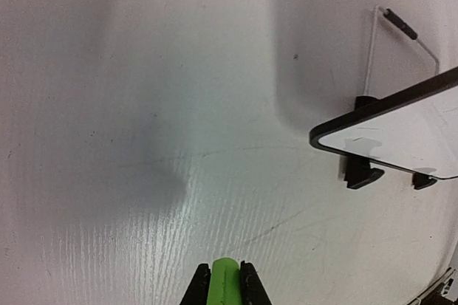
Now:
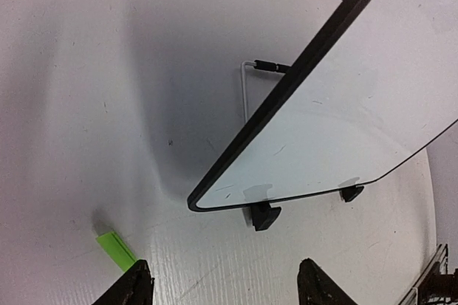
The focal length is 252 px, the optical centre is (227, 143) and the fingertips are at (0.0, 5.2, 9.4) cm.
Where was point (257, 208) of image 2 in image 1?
[358, 163]
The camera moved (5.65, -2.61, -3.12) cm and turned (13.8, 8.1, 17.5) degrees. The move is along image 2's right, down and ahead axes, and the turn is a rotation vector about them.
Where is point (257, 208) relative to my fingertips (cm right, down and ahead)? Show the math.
In image 1: (358, 163)
Lens distortion: too large to triangulate
Depth ~ 21.4 cm
Right of the camera ~ 2.6 cm
Down from the camera ~ 5.7 cm
Offset = (right, down, depth) - fingertips = (2.6, 5.7, 21.4) - (0.0, 5.2, 9.4) = (2.6, 0.5, 12.0) cm
Between the fingers? no
